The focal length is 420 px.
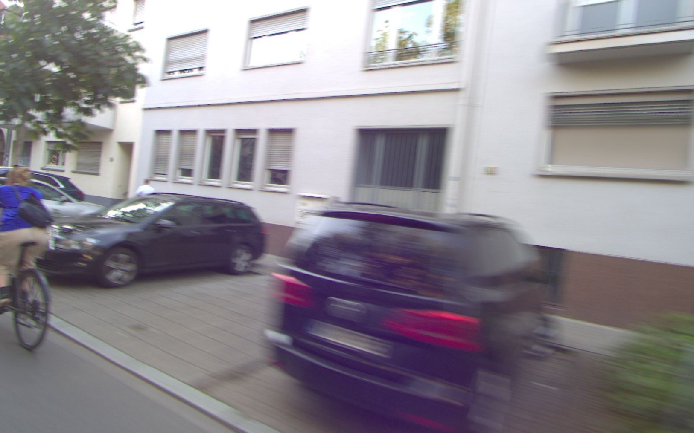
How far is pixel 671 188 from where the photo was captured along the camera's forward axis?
7.26 meters

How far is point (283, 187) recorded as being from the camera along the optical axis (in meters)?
11.8

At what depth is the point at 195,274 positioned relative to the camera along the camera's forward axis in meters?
8.16

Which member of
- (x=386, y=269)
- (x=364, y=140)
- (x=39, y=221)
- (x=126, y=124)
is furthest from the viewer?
(x=126, y=124)

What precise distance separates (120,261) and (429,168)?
11.5 metres

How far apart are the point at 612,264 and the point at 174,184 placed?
1247 centimetres

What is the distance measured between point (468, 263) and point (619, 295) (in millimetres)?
6259

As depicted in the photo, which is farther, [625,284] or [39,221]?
[625,284]

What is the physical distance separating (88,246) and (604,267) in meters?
8.49

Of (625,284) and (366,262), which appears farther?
(625,284)

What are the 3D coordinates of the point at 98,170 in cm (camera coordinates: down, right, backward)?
(-182, -1026, -1685)

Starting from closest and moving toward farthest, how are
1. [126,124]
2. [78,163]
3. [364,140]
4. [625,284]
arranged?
[625,284]
[364,140]
[126,124]
[78,163]

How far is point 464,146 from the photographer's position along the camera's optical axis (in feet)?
29.9

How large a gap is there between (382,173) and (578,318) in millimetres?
6242

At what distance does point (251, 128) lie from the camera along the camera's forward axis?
12.4m

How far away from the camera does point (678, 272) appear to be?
23.3 feet

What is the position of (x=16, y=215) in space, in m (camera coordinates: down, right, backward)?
(-0.01, -3.00, -3.67)

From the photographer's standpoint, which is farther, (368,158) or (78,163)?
(78,163)

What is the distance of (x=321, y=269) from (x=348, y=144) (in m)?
7.71

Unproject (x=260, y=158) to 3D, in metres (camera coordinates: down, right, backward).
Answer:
(-1.62, -2.50, -12.10)

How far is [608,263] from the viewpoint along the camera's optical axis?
24.9 ft

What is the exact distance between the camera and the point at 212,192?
13.0 m

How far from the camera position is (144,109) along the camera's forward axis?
15.1 meters
